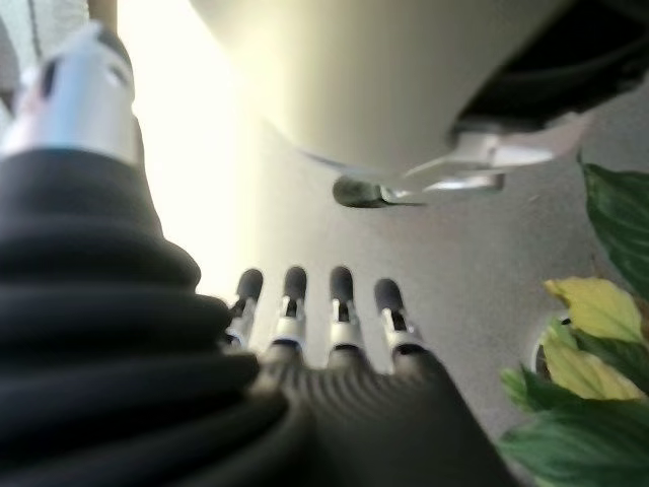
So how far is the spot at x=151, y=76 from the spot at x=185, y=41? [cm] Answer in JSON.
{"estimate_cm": 9.7}
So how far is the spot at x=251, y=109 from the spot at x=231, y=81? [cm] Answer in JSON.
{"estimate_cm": 6.6}
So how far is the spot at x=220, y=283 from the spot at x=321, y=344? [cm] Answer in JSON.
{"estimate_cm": 25.3}
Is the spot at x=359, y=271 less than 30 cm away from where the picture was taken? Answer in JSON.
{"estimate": false}
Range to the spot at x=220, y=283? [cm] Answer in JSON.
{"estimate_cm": 65.5}
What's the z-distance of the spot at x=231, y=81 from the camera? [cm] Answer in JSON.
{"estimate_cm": 58.6}
